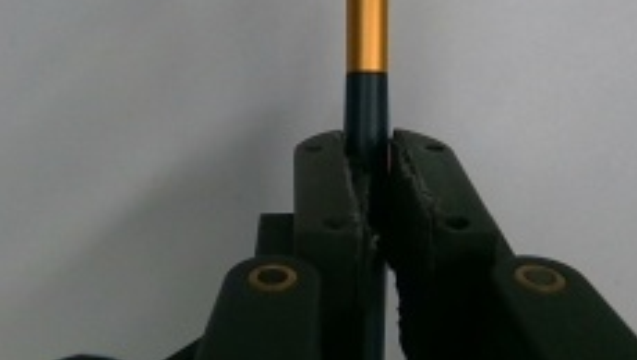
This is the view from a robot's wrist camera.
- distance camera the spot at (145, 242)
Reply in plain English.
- From the lens, the spot at (145, 242) is about 0.132m away.
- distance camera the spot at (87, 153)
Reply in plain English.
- From the lens, the spot at (87, 153) is about 0.131m away.
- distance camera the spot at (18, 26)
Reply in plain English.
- From the lens, the spot at (18, 26) is about 0.131m away.
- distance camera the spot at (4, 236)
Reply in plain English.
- From the lens, the spot at (4, 236) is about 0.130m away.
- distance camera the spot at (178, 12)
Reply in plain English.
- From the lens, the spot at (178, 12) is about 0.133m away.
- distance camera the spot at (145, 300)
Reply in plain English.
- From the lens, the spot at (145, 300) is about 0.131m away.
